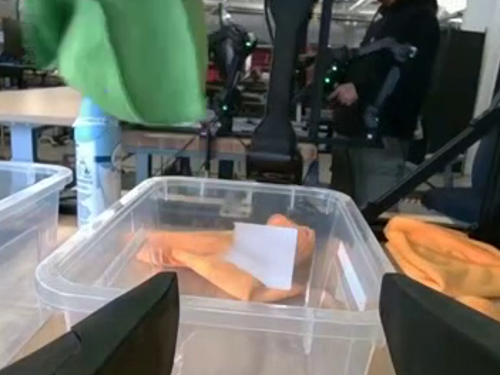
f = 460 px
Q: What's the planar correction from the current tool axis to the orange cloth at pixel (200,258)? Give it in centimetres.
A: 5.1 cm left, then 12.4 cm down
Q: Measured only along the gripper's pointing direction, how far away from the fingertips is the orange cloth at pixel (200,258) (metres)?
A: 0.284 m
